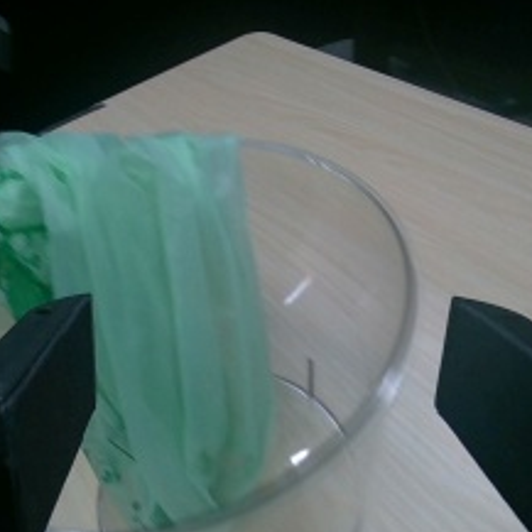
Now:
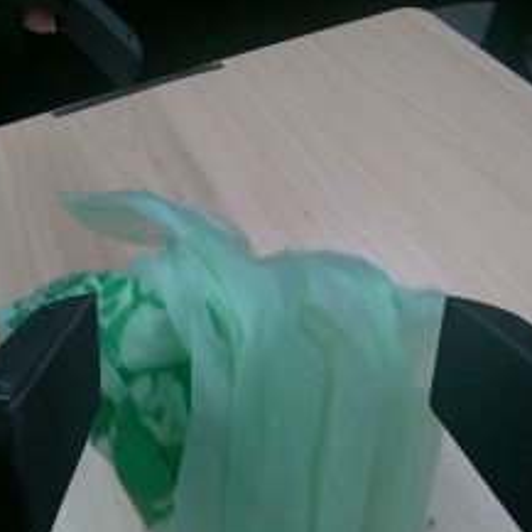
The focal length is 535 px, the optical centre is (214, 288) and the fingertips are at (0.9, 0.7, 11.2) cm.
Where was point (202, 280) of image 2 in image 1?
[42, 149]
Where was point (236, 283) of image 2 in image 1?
[66, 145]
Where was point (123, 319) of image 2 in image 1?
out of view
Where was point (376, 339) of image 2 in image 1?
[178, 166]
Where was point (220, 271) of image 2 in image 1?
[55, 142]
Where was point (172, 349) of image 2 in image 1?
[35, 208]
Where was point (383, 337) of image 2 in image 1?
[183, 164]
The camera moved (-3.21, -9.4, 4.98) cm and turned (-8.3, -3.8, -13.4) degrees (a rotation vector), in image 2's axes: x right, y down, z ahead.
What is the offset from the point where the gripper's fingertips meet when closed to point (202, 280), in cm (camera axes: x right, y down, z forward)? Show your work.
Same point in image 1: (42, 149)
Lens distortion: small
Corrected for the turn = (42, 149) rotated by (8.3, 3.8, 13.4) degrees = (119, 32)
Disparity in y = 32 - 280 = -248 px
Pixels from centre = 32 - 288 = -256 px
Depth = (focal length × move down - pixels from centre × move ahead) / disparity = (535 × (-9.4) - (-256) × 4.98) / (-248) = (-5029 - (-1274.88)) / (-248) = -3754.12 / (-248) = 15.1 cm
Right of the camera = (x - centre x) × depth / focal length = (202 - 214) × 15.1 / 535 = -0.3 cm
Down from the camera = (y - centre y) × depth / focal length = (280 - 288) × 15.1 / 535 = -0.2 cm
From the fingertips = (right, down, depth) - fingertips = (-0.3, -0.2, 15.1) - (0.9, 0.7, 11.2) = (-1.2, -0.9, 3.9) cm
Would the fingertips close on that exact spot? no
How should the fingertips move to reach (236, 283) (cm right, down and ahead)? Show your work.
Same point in image 1: (66, 145)
Lens distortion: small
Corrected for the turn = (66, 145) rotated by (8.3, 3.8, 13.4) degrees = (144, 33)
Disparity in y = 33 - 283 = -250 px
Pixels from centre = 33 - 288 = -255 px
Depth = (focal length × move down - pixels from centre × move ahead) / disparity = (535 × (-9.4) - (-255) × 4.98) / (-250) = (-5029 - (-1269.9)) / (-250) = -3759.1 / (-250) = 15.0 cm
Right of the camera = (x - centre x) × depth / focal length = (236 - 214) × 15.0 / 535 = 0.6 cm
Down from the camera = (y - centre y) × depth / focal length = (283 - 288) × 15.0 / 535 = -0.1 cm
From the fingertips = (right, down, depth) - fingertips = (0.6, -0.1, 15.0) - (0.9, 0.7, 11.2) = (-0.3, -0.8, 3.8) cm
Would the fingertips close on that exact spot? no
